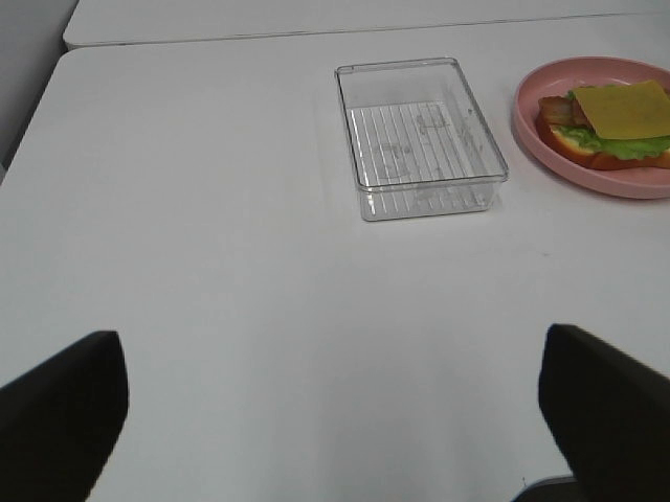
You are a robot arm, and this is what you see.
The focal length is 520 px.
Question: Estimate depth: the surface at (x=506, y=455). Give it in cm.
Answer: I'd estimate 34.1 cm.

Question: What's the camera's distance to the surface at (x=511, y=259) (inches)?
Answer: Its depth is about 17.6 in.

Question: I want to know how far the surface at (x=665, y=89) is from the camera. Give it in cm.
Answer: The surface at (x=665, y=89) sits about 55.7 cm away.

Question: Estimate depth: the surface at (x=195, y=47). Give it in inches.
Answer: 26.7 in, roughly.

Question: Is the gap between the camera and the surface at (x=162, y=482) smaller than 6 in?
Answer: No.

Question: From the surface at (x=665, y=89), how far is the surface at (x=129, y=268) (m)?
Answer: Approximately 0.571 m.

